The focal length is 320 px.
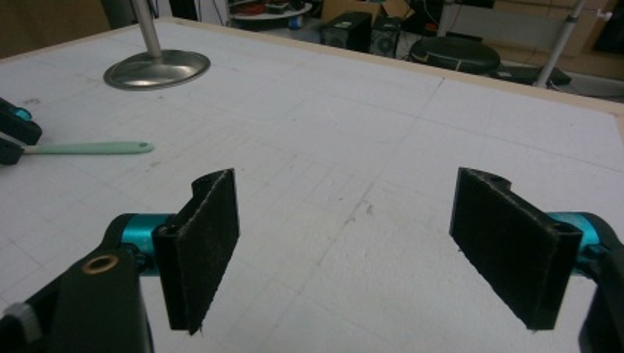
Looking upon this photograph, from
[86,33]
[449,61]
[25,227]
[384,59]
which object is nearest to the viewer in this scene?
[25,227]

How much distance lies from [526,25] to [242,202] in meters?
2.01

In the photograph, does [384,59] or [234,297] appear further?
[384,59]

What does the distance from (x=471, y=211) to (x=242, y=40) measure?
0.58 meters

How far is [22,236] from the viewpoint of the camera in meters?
0.23

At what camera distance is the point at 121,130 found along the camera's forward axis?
1.127ft

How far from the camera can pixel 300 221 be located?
243mm

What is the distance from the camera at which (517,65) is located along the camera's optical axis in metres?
2.00

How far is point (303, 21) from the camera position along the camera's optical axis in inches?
122.01

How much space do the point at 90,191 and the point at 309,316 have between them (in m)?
0.21

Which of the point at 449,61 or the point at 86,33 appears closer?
the point at 449,61

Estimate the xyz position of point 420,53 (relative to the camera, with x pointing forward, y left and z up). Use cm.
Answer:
(116.1, -39.3, 44.6)

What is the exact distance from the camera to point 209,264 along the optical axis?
80mm

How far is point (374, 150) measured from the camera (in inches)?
12.34

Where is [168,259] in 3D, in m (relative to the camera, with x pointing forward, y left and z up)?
(0.066, 0.030, -0.017)

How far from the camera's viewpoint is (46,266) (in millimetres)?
211

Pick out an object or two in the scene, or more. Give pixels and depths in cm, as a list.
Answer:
- green handle (89,149): 30.9 cm

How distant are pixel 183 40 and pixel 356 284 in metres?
0.56
